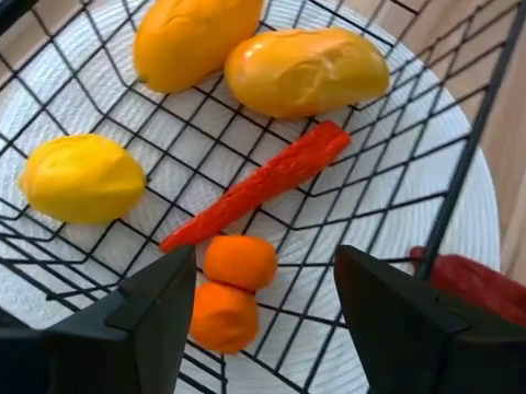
Question: If I tell someone standing where the camera is to look right of the lemon at (82, 176) to find the red pepper at (307, 157), is that correct advice?
Answer: yes

Question: Where should a text box go to avoid covering the basket at (64, 89), left or right?
Answer: right

Question: Sweeping across the picture rightward, which of the small round orange toy fruit at (241, 255) or the lemon at (82, 176) gets touched last?
Answer: the small round orange toy fruit

